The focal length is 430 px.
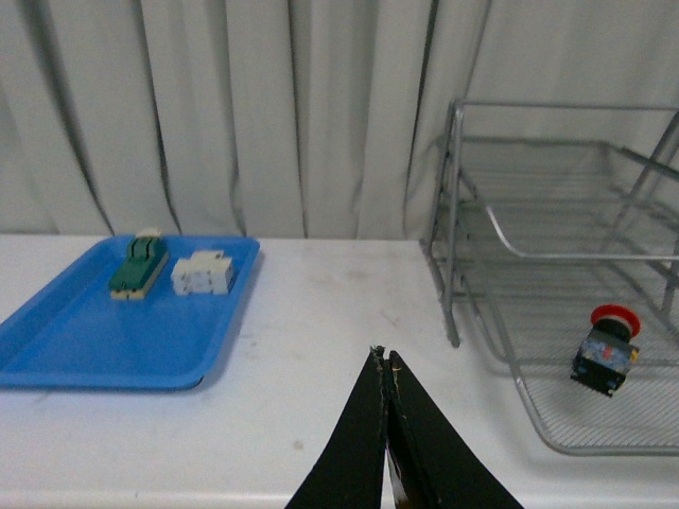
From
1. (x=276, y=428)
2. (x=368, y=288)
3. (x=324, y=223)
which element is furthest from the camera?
(x=324, y=223)

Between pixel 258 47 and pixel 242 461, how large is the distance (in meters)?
0.512

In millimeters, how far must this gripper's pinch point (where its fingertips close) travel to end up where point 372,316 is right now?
468

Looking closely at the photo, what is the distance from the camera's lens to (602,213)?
2.216ft

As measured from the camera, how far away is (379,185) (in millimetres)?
683

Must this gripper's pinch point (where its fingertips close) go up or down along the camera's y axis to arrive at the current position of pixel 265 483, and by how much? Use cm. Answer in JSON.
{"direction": "down", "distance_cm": 16.8}

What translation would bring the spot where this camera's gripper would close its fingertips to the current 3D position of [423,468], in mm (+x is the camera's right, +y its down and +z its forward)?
(4, 11, -36)

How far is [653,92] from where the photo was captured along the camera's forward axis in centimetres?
60.9

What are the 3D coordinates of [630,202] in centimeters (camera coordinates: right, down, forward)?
(42.1, -8.5, 60.5)

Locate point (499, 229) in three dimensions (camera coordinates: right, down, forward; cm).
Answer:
(15.0, -2.9, 39.6)

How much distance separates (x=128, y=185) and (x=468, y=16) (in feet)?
1.853

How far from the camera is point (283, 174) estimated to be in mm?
679

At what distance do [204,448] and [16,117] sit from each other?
56.1cm

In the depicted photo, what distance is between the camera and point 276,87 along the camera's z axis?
1.981 ft

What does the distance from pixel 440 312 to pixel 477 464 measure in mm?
521

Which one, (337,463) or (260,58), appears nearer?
(337,463)

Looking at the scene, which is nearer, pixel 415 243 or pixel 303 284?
pixel 303 284

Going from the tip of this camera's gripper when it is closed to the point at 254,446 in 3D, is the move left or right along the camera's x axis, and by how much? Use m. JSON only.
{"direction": "left", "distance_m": 0.087}

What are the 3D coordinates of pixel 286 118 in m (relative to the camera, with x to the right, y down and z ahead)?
(-0.078, -0.212, 0.629)

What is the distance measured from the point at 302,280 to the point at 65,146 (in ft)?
1.387

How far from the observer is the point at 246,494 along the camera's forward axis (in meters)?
0.349

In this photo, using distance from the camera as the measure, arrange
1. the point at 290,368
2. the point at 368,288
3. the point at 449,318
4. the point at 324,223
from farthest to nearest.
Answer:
the point at 324,223, the point at 368,288, the point at 449,318, the point at 290,368

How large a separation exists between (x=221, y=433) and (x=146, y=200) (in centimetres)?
45.1

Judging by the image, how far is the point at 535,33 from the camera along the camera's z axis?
569 mm

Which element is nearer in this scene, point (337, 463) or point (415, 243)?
point (337, 463)

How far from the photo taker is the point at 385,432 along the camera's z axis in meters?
0.075

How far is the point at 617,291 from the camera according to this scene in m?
0.609
